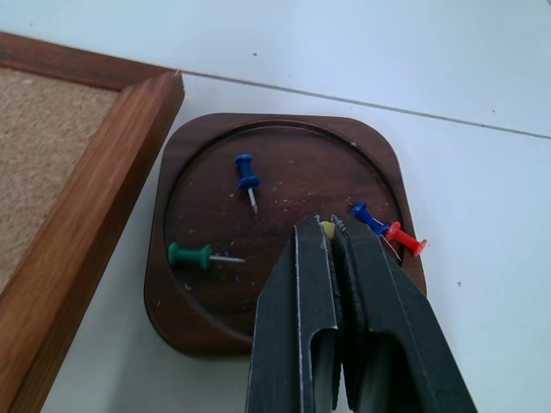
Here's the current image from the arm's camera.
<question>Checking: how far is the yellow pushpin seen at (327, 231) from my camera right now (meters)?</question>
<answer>0.086 meters</answer>
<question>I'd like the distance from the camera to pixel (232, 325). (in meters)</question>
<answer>0.109 meters</answer>
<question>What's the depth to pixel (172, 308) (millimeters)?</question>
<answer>108 millimeters</answer>
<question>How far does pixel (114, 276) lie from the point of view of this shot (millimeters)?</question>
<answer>115 millimeters</answer>
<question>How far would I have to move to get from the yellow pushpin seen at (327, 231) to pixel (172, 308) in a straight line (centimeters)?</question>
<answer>5.7 centimeters</answer>
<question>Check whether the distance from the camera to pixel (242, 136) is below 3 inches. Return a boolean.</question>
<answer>false</answer>
